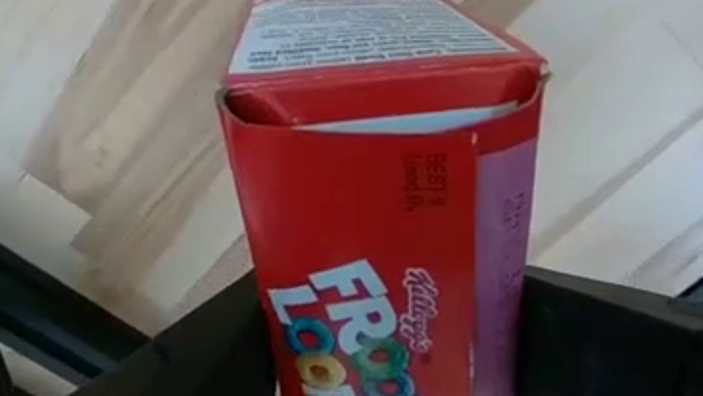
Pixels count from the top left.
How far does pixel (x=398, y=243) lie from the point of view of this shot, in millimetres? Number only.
74
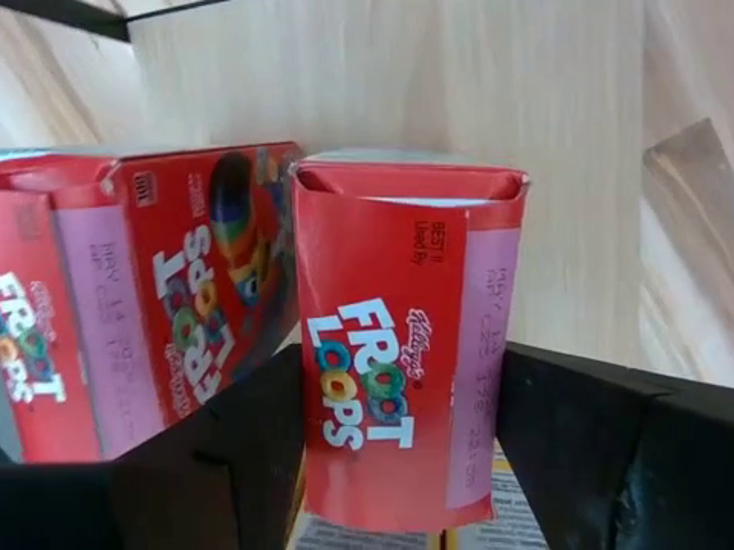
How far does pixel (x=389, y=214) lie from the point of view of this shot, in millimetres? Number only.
79
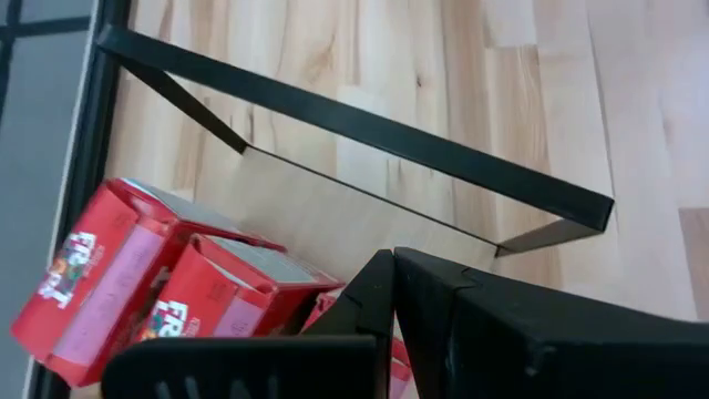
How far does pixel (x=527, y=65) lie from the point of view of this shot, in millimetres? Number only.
306
